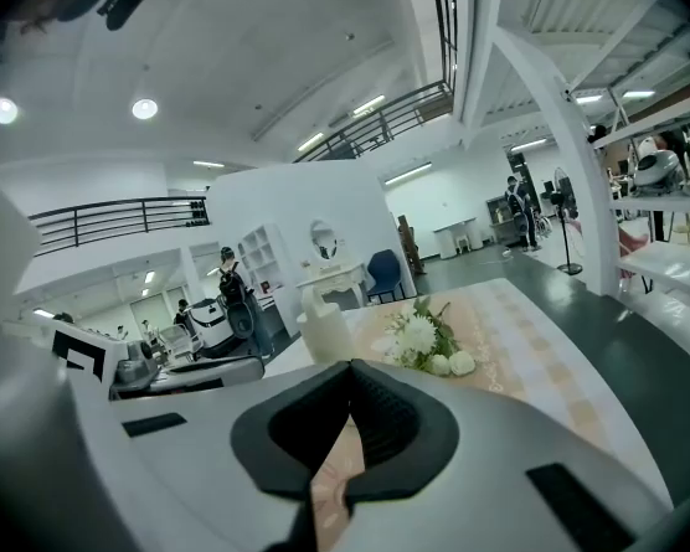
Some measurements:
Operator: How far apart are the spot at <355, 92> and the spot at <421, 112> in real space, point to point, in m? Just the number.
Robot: 3.46
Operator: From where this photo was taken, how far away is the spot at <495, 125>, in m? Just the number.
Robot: 2.36
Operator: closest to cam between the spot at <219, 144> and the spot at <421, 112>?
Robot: spot at <421, 112>
